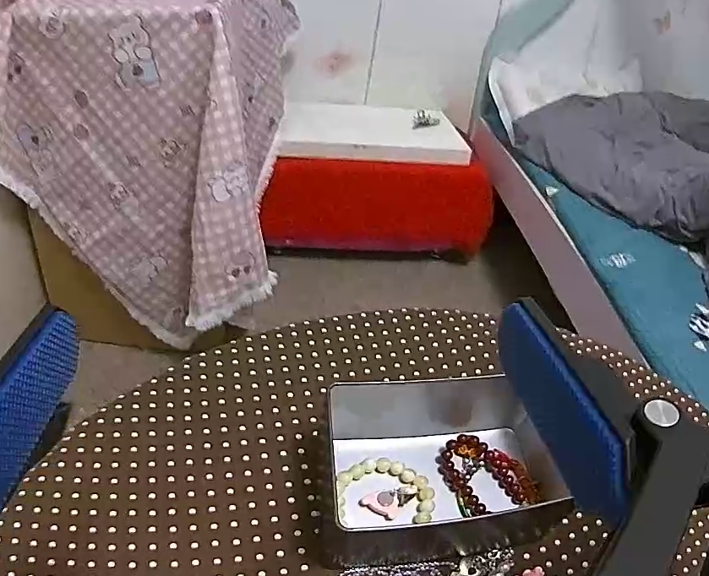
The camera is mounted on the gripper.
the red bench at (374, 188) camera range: 1424mm
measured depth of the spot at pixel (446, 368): 401mm
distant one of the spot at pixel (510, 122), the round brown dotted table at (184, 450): The spot at pixel (510, 122)
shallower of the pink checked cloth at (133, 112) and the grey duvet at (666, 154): The pink checked cloth
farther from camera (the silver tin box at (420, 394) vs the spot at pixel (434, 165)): The spot at pixel (434, 165)
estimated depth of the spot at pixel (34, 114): 791mm
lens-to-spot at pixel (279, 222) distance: 1453mm
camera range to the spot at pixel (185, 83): 791mm
